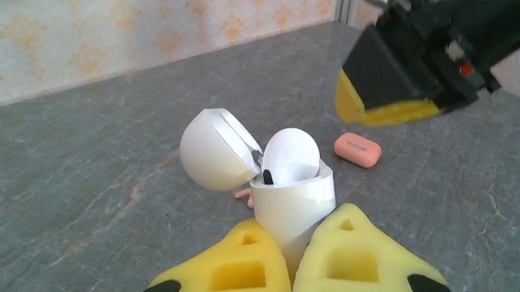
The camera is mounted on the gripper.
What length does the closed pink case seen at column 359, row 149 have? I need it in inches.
2.4
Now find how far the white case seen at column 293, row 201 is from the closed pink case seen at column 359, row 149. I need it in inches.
15.9
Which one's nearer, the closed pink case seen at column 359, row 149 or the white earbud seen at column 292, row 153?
white earbud
